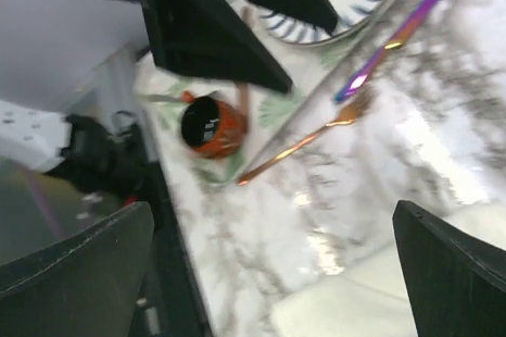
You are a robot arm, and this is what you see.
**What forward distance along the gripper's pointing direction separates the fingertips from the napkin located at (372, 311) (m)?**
Only counting the approach direction, the napkin located at (372, 311) is forward of the fingertip plane by 0.066 meters.

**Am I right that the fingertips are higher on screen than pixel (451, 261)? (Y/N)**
Y.

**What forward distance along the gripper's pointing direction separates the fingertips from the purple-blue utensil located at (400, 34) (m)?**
Only counting the approach direction, the purple-blue utensil located at (400, 34) is forward of the fingertip plane by 0.368 meters.

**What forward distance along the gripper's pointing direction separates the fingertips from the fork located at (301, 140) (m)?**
Only counting the approach direction, the fork located at (301, 140) is forward of the fingertip plane by 0.281 meters.

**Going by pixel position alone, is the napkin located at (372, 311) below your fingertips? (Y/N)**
Y.

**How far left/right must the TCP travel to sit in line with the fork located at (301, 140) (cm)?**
The off-center distance of the fork located at (301, 140) from the gripper centerline is 2.4 centimeters right.

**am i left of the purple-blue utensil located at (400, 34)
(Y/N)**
Y

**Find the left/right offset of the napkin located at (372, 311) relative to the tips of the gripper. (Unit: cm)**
For the fingers to line up with the napkin located at (372, 311), the hand should shift 8.7 centimeters right.

